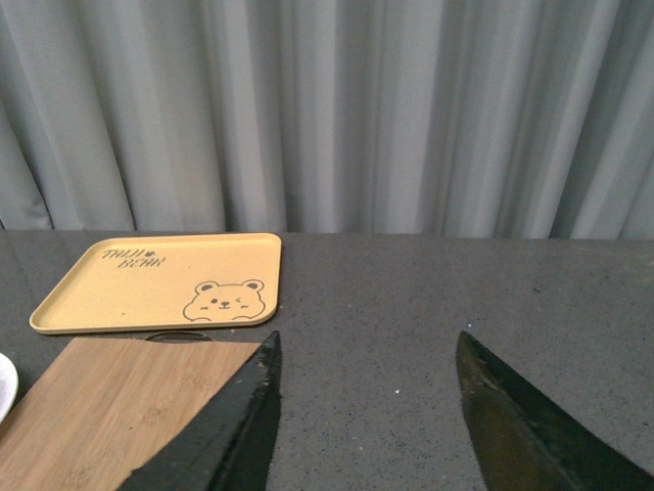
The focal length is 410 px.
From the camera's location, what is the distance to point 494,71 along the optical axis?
1.972 feet

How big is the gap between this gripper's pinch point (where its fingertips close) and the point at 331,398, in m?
0.336

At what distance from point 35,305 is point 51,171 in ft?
0.842

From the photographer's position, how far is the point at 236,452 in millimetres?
64

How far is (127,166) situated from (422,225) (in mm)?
522

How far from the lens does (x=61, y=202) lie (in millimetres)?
712

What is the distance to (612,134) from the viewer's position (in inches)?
24.60

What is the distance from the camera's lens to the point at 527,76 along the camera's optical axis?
0.604 m

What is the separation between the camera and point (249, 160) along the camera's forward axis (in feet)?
2.205

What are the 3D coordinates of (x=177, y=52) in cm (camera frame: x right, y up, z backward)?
(-21.5, 28.3, -57.8)

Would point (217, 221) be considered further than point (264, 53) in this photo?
Yes

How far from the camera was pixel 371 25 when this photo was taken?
597 mm

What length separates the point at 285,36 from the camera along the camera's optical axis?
1.997ft

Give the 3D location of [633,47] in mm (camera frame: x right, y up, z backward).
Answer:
(434, 289, -574)

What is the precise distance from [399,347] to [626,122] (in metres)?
0.495

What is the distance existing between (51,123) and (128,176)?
13.1 cm

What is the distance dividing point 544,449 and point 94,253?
72.6 centimetres

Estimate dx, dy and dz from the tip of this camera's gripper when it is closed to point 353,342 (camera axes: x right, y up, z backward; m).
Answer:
(0.022, -0.086, -0.383)

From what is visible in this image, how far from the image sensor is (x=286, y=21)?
597mm

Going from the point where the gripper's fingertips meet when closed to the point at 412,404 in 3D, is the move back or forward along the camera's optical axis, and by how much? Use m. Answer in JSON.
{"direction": "forward", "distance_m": 0.305}

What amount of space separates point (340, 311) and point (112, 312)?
0.300 meters

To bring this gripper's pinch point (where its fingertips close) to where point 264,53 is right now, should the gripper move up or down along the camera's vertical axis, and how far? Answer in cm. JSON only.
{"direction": "up", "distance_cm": 31.3}

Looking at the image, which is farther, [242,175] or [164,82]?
[242,175]

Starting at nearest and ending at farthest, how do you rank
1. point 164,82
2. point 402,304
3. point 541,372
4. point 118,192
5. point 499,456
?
point 499,456 < point 541,372 < point 402,304 < point 164,82 < point 118,192

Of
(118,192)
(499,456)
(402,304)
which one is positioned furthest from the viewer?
(118,192)

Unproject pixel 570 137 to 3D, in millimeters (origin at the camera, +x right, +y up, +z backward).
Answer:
(375, 174, -623)
